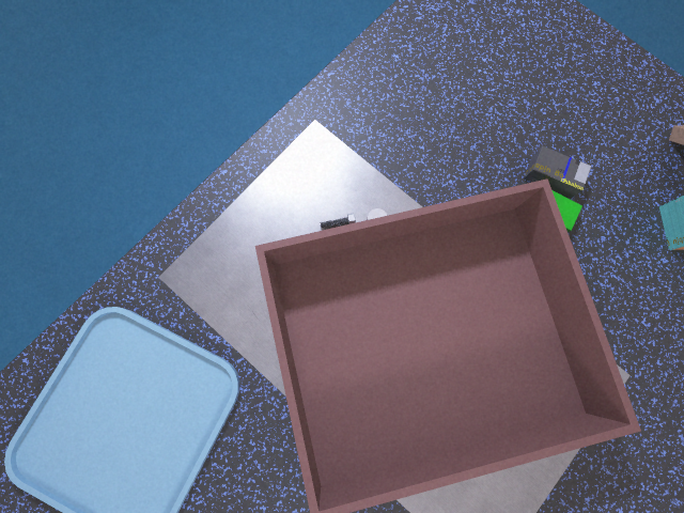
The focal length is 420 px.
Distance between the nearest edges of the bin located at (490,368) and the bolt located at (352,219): 0.6 inches
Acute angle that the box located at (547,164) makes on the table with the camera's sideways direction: 25 deg
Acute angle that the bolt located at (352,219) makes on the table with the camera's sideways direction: 11 deg
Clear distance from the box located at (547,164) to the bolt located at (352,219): 8.3 inches
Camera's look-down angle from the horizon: 77 deg
